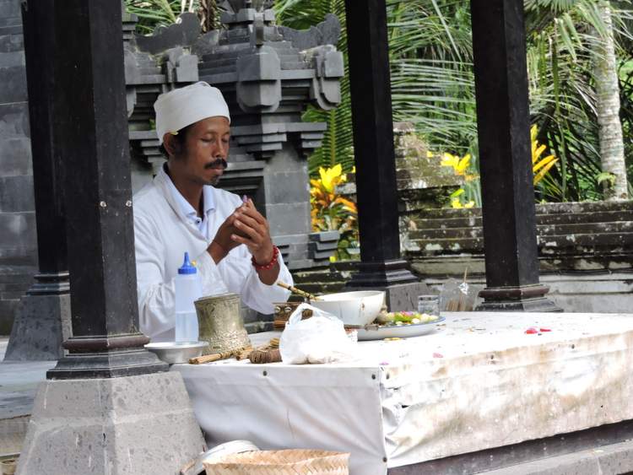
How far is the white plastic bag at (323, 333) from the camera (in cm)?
737.3
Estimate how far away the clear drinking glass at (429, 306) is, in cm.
907.5
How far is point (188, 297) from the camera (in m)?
8.336
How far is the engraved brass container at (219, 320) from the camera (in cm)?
814.3
